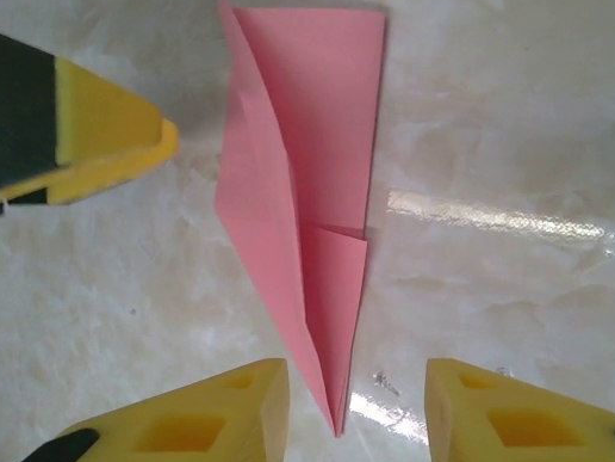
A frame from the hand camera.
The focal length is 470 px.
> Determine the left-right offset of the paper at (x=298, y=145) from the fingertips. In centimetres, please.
Maybe 2.8 centimetres left.
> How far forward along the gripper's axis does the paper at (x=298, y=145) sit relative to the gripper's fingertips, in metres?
0.150 metres forward.
